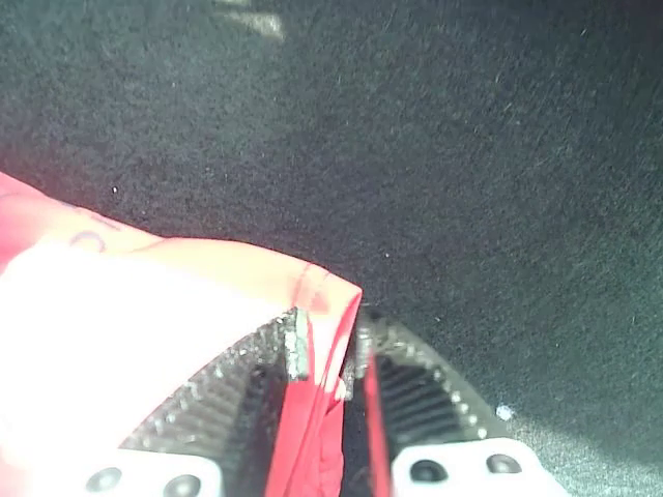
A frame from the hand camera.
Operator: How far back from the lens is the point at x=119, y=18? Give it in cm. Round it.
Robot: 17 cm
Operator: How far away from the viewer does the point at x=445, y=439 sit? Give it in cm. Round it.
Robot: 9 cm
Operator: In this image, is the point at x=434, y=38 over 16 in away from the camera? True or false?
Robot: false
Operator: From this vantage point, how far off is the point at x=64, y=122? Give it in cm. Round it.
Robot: 18 cm
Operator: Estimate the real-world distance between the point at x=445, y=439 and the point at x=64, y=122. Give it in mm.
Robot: 177 mm
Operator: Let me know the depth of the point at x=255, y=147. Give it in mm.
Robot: 184 mm
